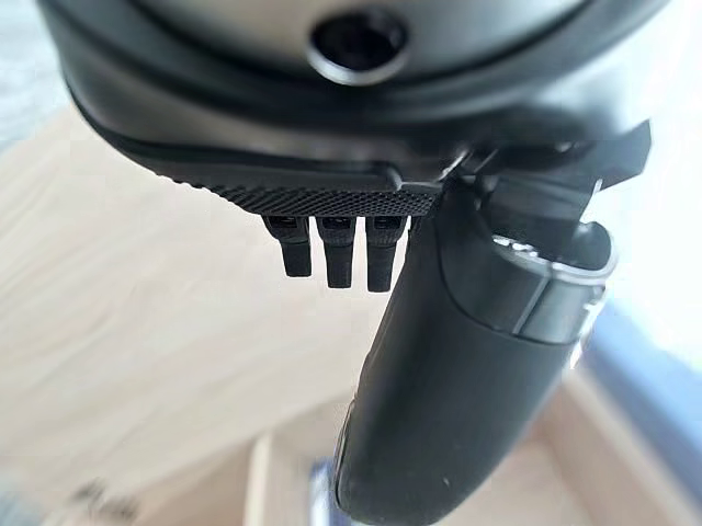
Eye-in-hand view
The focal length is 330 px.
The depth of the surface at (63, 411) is 0.45 m.
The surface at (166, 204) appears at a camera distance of 0.35 m.
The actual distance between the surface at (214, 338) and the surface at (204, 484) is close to 0.27 m.
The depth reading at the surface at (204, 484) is 0.51 m.
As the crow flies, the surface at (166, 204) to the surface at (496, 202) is 0.38 m.
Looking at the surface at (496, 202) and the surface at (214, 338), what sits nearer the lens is the surface at (496, 202).
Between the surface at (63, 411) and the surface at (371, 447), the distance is 0.57 m.
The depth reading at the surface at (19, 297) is 0.38 m.
